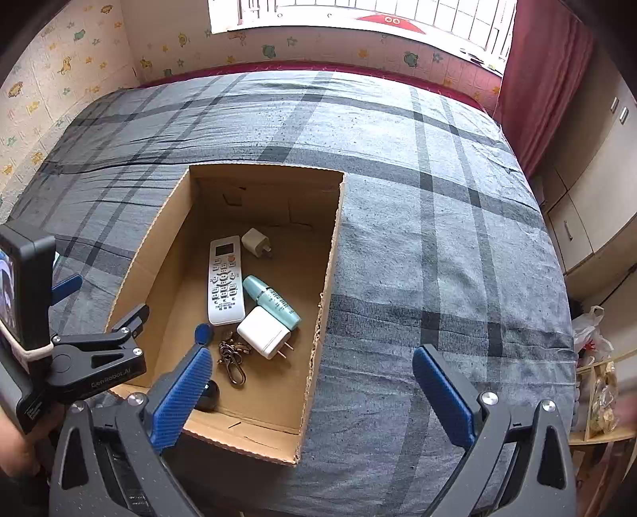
**What's the z-distance of pixel [182, 447] from the camera, in mm?**
Roughly 217 mm from the viewpoint.

**Can you tell how far the teal bottle is from the camera, in mm?**
About 288 mm from the camera.

**Point to a white charger.**
[262, 332]

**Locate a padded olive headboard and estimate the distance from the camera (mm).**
I can't tell, because I don't see any padded olive headboard.

**Estimate how far from the lens the white remote is. (Unit: mm)**
The camera is 305 mm from the white remote.

